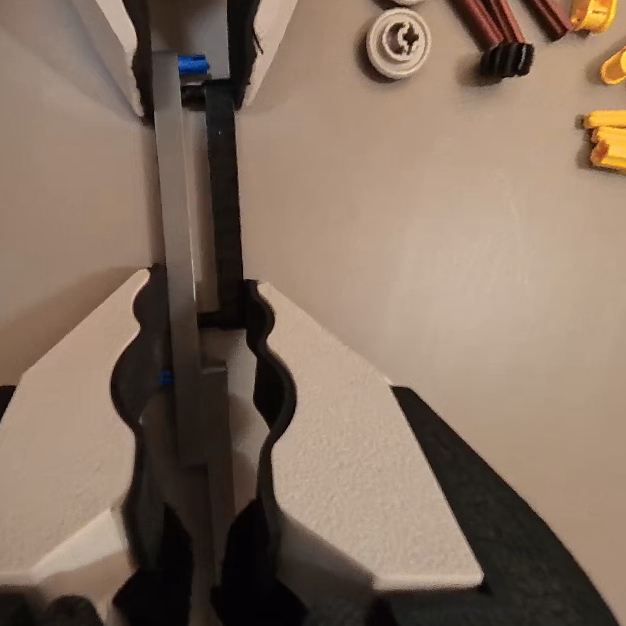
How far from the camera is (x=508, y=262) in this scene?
175mm

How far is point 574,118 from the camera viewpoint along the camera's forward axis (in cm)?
17.8

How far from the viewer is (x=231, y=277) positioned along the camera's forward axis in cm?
14.9

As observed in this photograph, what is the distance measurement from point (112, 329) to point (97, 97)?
7.8 centimetres

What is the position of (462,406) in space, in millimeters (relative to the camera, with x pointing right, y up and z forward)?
(45, -31, 173)

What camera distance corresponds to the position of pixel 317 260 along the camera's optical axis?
0.160 metres

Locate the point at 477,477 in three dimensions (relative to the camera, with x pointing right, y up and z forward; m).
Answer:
(0.023, -0.025, 0.082)

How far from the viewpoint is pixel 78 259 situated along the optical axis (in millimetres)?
141

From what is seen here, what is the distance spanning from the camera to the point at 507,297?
176 millimetres

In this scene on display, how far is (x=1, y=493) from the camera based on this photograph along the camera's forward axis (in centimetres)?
6.5

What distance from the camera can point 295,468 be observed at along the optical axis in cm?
7.8

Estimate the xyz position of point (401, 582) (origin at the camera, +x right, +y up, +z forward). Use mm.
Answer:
(10, -33, 65)

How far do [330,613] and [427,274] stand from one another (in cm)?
12.3

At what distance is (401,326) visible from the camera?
0.167 metres
